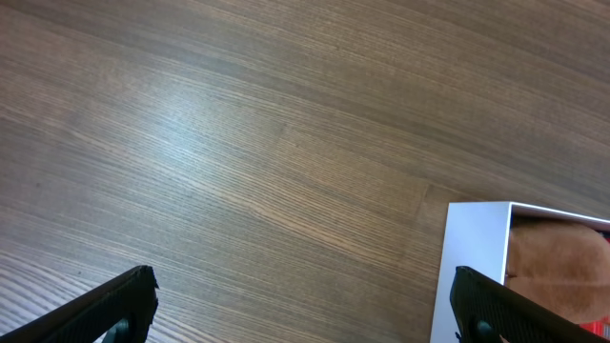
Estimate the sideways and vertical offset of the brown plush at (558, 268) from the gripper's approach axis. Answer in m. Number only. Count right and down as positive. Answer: (0.203, 0.105)
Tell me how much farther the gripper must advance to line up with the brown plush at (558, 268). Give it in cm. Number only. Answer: 11.6
